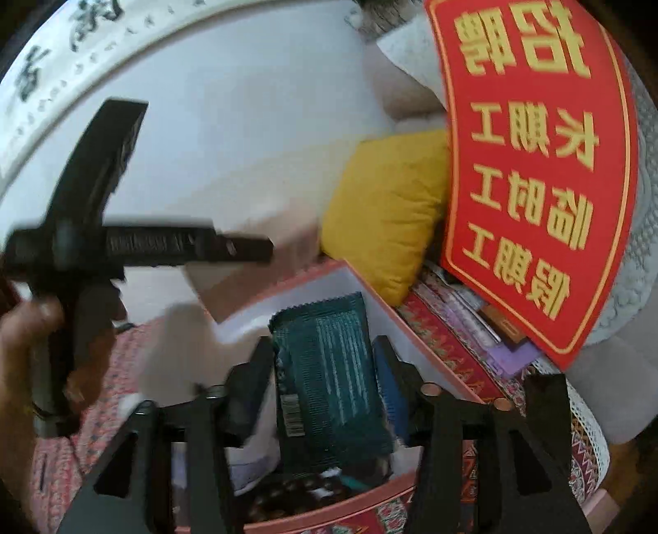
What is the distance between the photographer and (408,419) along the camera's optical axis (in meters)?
0.066

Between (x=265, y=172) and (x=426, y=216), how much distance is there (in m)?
0.438

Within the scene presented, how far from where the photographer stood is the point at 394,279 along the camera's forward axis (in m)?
0.537

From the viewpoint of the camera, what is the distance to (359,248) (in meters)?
0.600

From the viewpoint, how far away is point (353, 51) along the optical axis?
2.036ft

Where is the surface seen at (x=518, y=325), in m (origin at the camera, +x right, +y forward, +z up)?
(0.258, 0.365, -0.056)

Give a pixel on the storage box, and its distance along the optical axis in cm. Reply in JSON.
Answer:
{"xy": [415, 345], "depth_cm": 30.9}

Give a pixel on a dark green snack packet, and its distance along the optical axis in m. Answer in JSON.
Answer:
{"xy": [329, 370], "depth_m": 0.097}

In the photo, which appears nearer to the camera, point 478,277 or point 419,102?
point 478,277

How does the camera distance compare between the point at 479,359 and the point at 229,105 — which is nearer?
the point at 479,359

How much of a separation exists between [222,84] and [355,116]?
0.359 m

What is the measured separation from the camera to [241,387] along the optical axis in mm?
76

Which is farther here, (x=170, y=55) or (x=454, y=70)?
(x=170, y=55)

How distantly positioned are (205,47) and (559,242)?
33.30 inches

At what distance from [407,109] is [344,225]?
315 millimetres

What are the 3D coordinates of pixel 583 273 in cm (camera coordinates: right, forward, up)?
(27.2, 24.6, 1.4)

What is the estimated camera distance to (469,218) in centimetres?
42.4

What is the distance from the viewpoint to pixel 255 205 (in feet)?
2.467

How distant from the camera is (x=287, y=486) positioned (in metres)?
0.294
